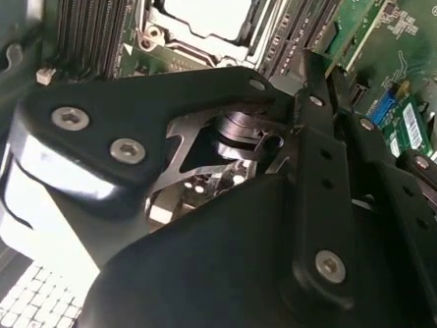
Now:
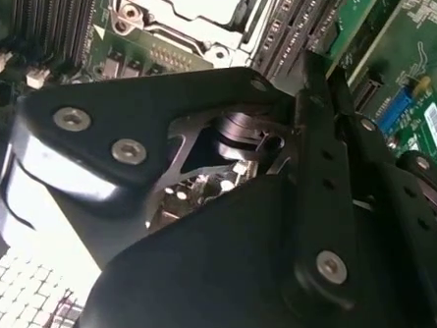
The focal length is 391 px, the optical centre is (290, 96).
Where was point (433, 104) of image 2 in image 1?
[409, 104]
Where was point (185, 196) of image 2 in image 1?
[202, 190]
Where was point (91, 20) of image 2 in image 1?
[121, 39]
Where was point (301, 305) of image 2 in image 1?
on the gripper
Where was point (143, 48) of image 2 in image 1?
[165, 62]
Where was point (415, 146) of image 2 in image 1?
[395, 140]
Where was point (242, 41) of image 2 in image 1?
[248, 54]
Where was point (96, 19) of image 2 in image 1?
[125, 38]
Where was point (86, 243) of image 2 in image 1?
on the gripper
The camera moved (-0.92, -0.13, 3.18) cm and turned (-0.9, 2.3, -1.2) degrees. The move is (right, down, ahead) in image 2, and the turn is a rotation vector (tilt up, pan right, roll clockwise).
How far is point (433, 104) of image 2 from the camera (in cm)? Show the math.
Same point in image 1: (409, 104)
Lens distortion: small
Without the rotation = (409, 104) rotated by (0.9, -2.3, 1.2) degrees = (392, 100)
Disparity in x = 392 - 433 = -41 px
Pixels from centre = 392 - 290 = 102 px
Depth = (focal length * move right - pixels from centre * move ahead) / disparity = (391 * (-0.92) - 102 * 3.18) / (-41) = (-359.72 - 324.36) / (-41) = -684.08 / (-41) = 16.7 cm
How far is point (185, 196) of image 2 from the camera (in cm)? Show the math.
Same point in image 1: (202, 190)
Lens distortion: small
Without the rotation = (202, 190) rotated by (0.9, -2.3, 1.2) degrees = (184, 182)
Disparity in y = 182 - 196 = -14 px
Pixels from centre = 182 - 96 = 86 px
Depth = (focal length * move down - pixels from centre * move ahead) / disparity = (391 * (-0.13) - 86 * 3.18) / (-14) = (-50.83 - 273.48) / (-14) = -324.31 / (-14) = 23.2 cm
